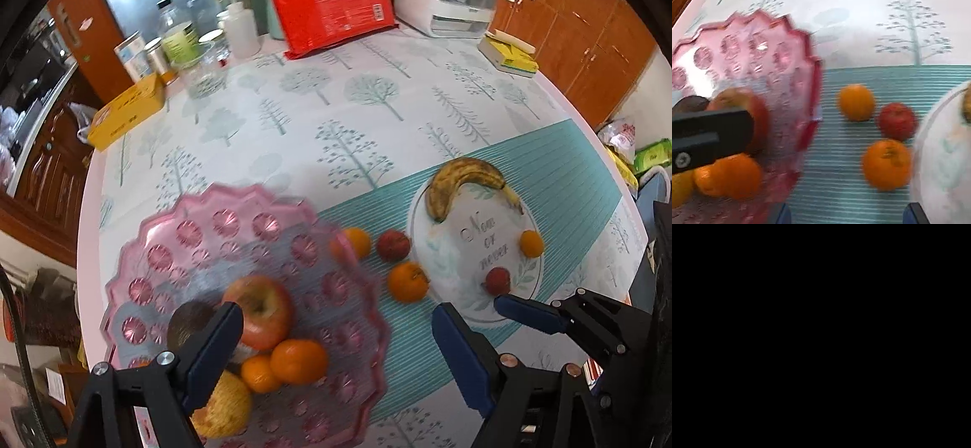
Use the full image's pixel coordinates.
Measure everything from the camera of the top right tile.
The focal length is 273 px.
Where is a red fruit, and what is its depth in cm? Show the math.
Position in the image: (897, 121)
Opposite edges: (876, 115), (917, 126)
Span in pixels = sqrt((917 - 876)**2 + (126 - 115)**2) = 42 px
Actual span ~ 3.5 cm
Distance from the camera = focal length * actual span / span in pixels = 273 * 3.5 / 42 = 22.8 cm
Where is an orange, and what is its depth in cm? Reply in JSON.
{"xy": [887, 165], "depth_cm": 19.9}
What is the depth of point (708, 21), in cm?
41.7
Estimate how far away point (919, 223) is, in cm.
9.9
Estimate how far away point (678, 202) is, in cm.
21.7
